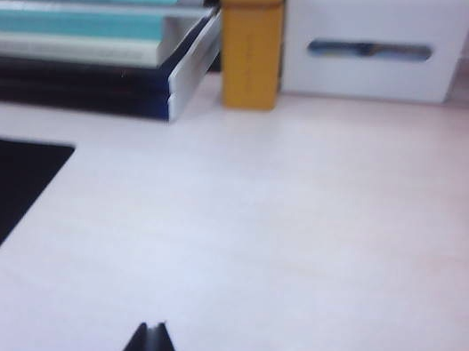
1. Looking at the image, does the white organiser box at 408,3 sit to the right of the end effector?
yes
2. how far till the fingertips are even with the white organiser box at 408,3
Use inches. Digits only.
13.8
